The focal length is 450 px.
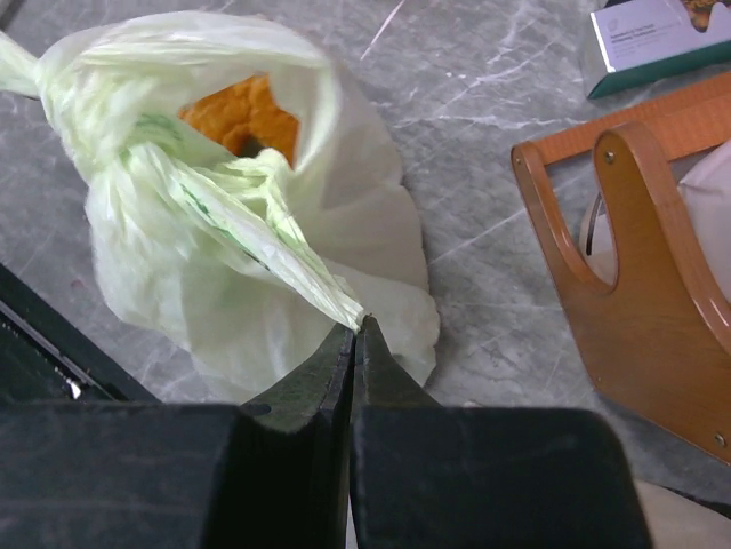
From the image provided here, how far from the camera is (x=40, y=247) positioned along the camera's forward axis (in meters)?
0.399

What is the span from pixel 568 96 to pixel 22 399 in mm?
526

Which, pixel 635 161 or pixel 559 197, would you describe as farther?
pixel 559 197

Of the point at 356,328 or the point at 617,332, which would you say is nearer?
the point at 356,328

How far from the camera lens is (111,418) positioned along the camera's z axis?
34 mm

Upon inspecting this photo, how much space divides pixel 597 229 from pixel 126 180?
259 mm

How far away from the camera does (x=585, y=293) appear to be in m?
0.285

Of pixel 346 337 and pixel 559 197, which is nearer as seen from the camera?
pixel 346 337

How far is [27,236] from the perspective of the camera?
0.402 m

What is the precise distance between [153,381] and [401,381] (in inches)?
13.96

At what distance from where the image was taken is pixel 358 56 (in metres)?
0.372

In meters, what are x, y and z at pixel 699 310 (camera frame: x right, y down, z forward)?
(0.122, 0.014, 0.166)

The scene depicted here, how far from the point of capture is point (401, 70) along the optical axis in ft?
1.204

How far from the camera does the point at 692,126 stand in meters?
0.184

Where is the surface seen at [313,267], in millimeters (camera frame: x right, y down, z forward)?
(-18, -2, 137)

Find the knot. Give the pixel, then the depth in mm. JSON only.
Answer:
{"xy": [126, 143], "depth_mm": 150}

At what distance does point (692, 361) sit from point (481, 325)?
0.564ft

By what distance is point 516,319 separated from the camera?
0.345 meters
